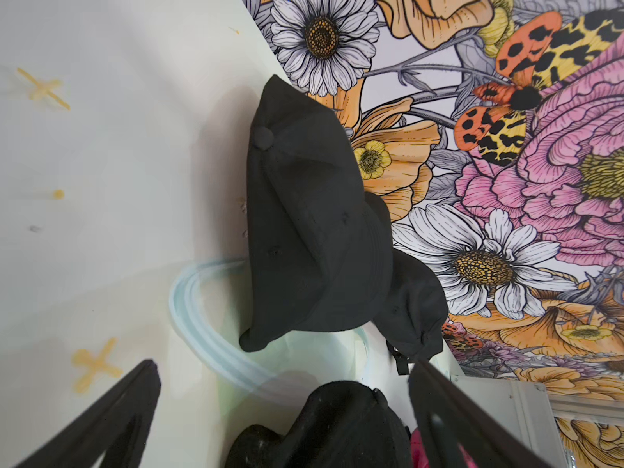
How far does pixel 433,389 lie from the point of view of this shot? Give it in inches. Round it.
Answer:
Close to 4 in.
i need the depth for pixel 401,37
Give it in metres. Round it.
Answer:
Roughly 0.29 m from the viewpoint.
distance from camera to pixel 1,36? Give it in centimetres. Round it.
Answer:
The camera is 11 cm from pixel 1,36.
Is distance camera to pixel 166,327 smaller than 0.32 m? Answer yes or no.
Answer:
Yes.
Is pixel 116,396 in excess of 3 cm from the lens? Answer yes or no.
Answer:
Yes.
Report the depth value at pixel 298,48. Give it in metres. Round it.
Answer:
It's 0.31 m away.
